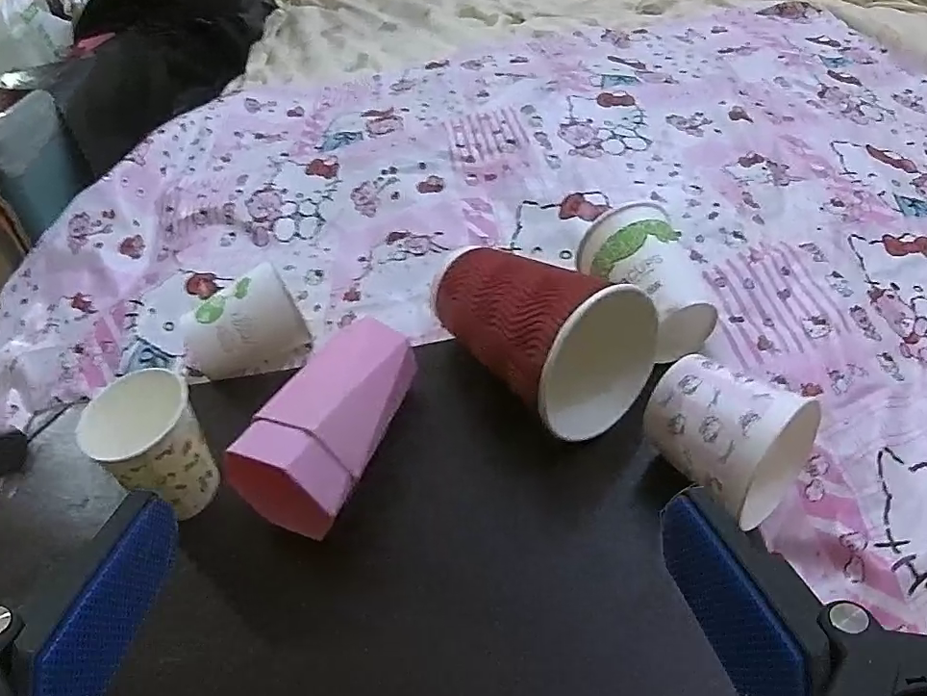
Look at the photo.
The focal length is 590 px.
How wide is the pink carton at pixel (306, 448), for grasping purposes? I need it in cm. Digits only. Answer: 5.8
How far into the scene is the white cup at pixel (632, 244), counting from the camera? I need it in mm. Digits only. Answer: 338
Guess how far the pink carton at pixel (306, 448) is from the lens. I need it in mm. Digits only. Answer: 274
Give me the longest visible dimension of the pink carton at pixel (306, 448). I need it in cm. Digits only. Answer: 13.0
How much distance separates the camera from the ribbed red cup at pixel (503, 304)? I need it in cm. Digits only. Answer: 31.5
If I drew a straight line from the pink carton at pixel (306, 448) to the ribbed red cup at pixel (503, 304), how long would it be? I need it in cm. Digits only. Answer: 12.7
